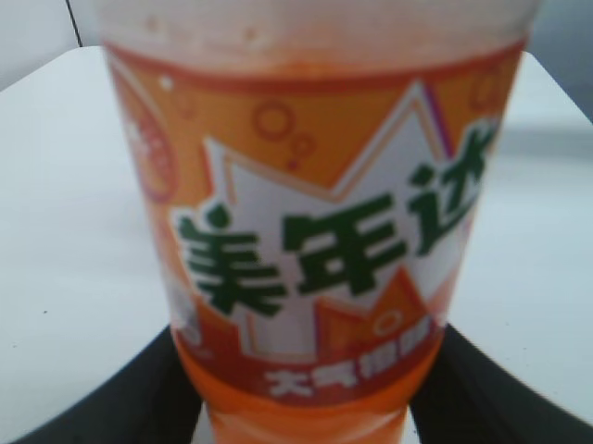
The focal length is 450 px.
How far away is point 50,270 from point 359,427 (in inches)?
9.47

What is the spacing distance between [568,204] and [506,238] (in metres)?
0.06

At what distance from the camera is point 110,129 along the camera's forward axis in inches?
16.51

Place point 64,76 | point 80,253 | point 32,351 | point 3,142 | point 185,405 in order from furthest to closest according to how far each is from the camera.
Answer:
point 64,76
point 3,142
point 80,253
point 32,351
point 185,405

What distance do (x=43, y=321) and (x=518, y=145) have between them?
35.3cm

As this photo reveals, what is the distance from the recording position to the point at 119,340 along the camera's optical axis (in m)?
0.22

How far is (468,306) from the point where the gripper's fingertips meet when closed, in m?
0.14

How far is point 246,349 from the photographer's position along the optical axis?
0.226ft

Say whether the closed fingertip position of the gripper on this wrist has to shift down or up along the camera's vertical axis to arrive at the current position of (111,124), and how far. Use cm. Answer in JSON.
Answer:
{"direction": "up", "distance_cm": 11.2}

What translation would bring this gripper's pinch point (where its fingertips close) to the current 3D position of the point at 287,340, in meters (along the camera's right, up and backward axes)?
(-0.004, 0.016, 0.054)

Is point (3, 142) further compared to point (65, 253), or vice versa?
point (3, 142)

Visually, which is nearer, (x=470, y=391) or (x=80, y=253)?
(x=470, y=391)

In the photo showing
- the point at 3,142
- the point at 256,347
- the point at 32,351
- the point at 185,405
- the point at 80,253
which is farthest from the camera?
the point at 3,142

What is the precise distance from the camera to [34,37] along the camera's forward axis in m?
0.58

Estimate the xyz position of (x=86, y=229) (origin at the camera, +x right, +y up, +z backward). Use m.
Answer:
(-0.136, -0.015, -0.298)

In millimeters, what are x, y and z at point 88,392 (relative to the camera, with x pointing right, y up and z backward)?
(-91, -82, -202)

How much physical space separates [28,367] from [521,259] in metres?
0.26

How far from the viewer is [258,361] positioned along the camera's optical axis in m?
0.07

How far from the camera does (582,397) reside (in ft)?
0.63

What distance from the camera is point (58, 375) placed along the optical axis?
209 millimetres

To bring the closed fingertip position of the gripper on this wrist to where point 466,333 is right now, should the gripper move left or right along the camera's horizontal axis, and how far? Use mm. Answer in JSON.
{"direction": "right", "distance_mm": 79}

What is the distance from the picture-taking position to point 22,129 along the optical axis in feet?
1.39

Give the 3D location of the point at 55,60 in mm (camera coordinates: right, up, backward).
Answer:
(-308, 187, -587)

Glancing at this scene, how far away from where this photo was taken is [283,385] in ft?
0.23

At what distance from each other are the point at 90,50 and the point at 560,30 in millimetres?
612

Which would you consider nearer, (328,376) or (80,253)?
(328,376)

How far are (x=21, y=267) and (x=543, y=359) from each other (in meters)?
0.28
